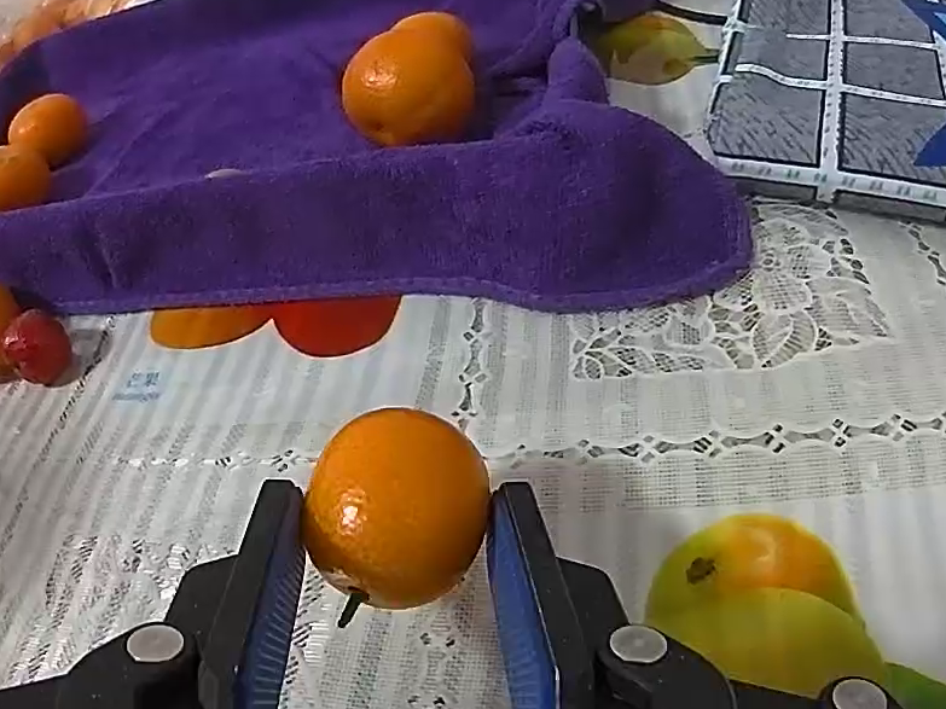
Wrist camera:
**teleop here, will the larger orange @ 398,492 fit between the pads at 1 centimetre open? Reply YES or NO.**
NO

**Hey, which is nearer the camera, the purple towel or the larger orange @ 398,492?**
The larger orange sits closer.

